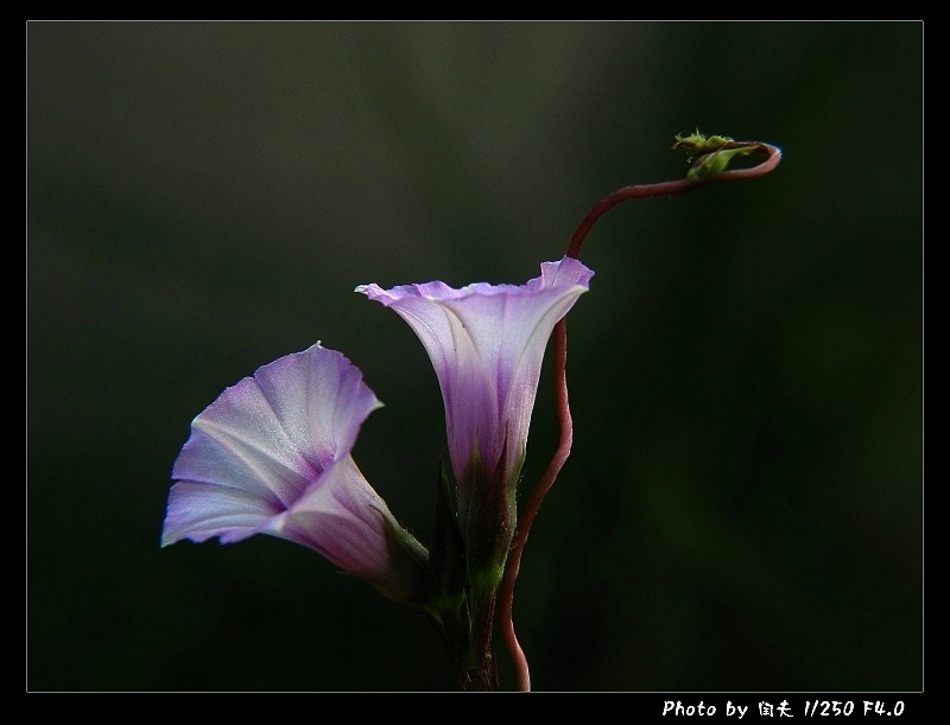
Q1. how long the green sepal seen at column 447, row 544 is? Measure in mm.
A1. 11 millimetres

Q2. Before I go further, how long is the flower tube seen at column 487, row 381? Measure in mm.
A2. 22 millimetres

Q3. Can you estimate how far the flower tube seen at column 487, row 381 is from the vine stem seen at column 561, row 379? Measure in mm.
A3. 8 millimetres

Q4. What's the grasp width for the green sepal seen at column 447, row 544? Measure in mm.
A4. 3 millimetres

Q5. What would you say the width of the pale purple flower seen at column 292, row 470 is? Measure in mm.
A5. 17 millimetres

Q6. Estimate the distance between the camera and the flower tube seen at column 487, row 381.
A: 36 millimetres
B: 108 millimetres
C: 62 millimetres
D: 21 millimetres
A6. B

